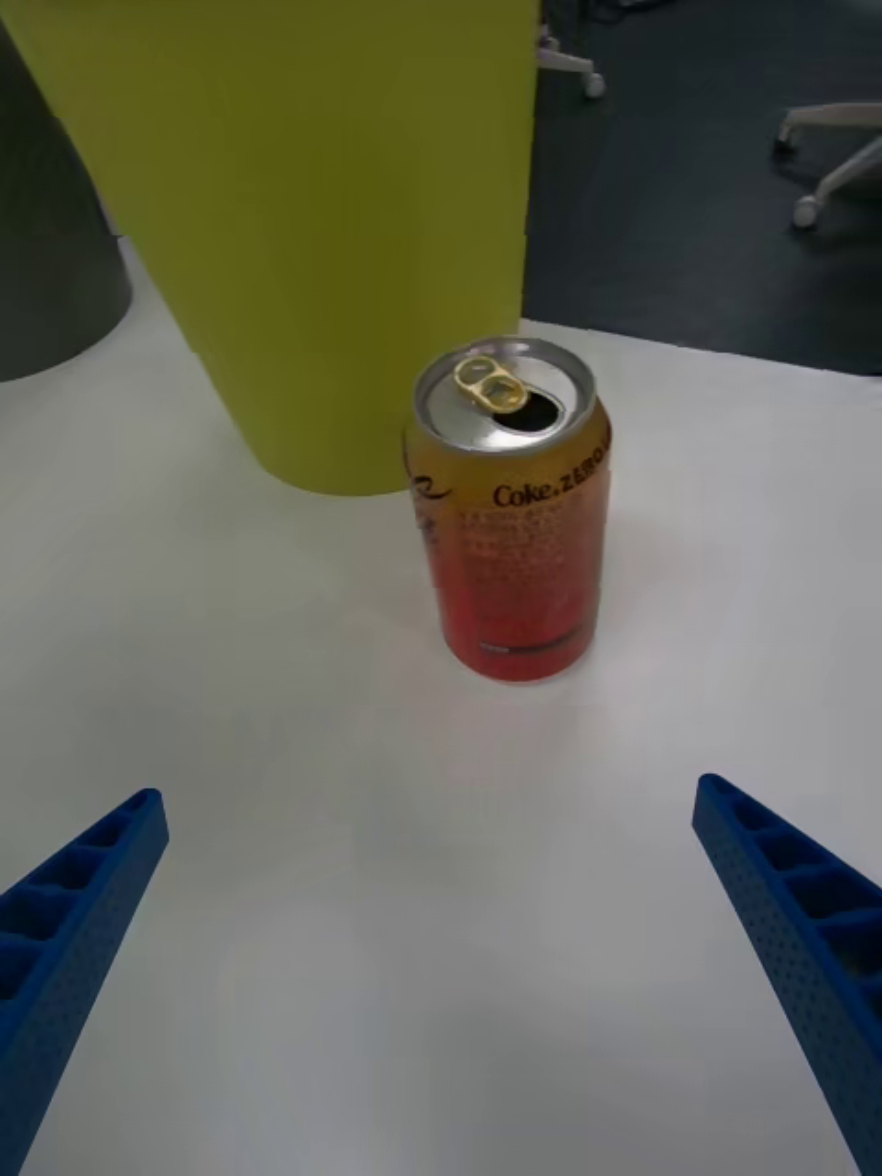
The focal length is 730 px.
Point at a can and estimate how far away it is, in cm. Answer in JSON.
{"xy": [511, 526], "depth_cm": 21.1}
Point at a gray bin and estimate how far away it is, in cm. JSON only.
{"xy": [46, 258], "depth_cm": 45.7}
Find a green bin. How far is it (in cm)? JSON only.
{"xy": [311, 223], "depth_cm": 25.4}
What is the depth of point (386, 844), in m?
0.261
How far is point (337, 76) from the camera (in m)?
0.215
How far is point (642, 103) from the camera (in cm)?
238.9
